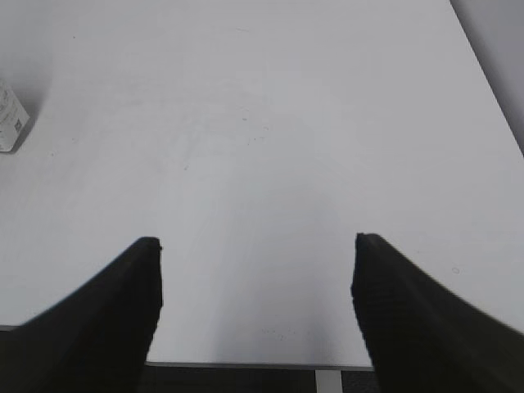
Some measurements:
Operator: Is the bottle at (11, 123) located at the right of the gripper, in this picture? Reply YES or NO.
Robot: NO.
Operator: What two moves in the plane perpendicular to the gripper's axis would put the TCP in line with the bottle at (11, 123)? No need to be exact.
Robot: 25cm to the left / 4cm down.
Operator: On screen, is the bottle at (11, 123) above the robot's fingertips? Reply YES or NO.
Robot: YES.
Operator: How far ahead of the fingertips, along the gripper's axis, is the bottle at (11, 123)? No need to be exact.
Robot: 31cm.
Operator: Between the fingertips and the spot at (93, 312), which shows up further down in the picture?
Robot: The spot at (93, 312).
